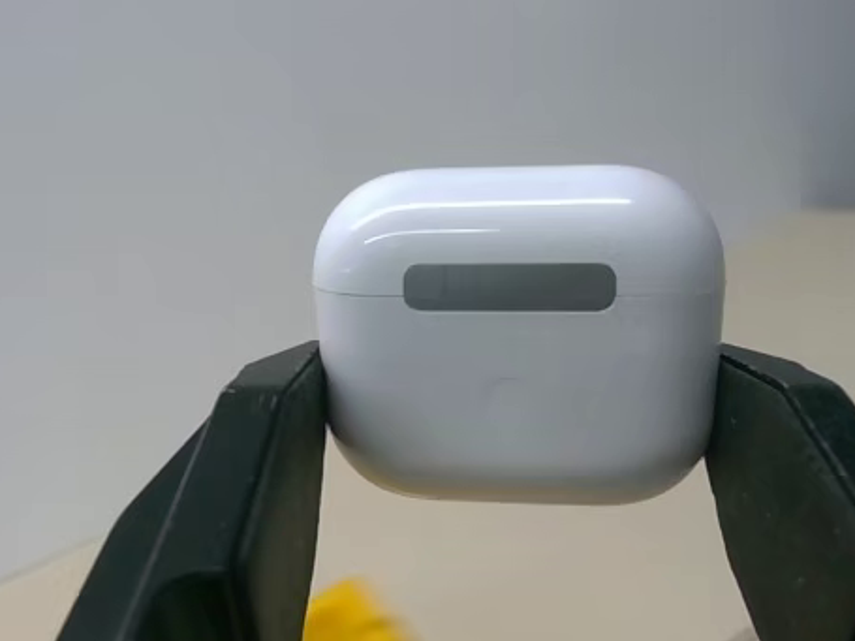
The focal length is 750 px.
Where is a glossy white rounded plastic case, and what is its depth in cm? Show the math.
Pixel: (521, 316)
Opposite edges: (320, 334), (718, 334)
Apparent span = 718 − 320 = 398 px
True span ≈ 4.7 cm
Depth = focal length × true span ÷ apparent span = 750 × 4.7 ÷ 398 = 8.9 cm
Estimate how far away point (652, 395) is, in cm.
8.6
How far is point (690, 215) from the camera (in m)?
0.083
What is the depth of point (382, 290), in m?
0.088
